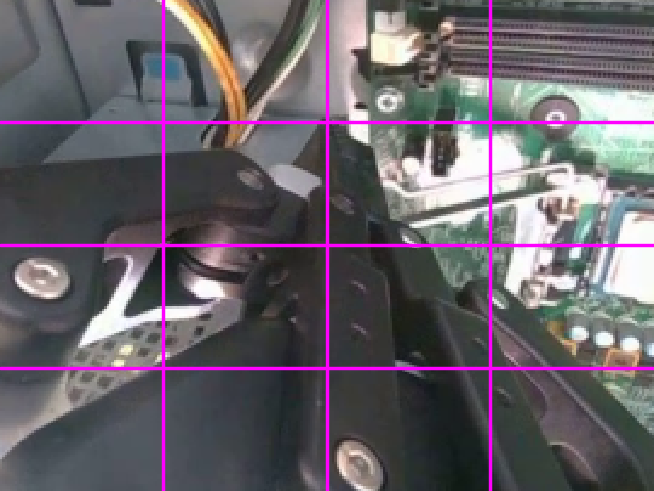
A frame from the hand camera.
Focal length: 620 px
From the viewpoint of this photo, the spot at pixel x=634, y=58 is 0.14 metres away.
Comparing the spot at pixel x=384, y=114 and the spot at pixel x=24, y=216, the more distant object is the spot at pixel x=384, y=114.
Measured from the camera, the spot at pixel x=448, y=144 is 0.17 metres away.
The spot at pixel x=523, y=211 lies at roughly 0.18 metres from the camera.
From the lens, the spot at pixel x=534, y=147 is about 0.17 metres away.
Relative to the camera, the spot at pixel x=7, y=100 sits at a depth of 0.19 metres.
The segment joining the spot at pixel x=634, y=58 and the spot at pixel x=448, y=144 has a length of 0.05 metres.
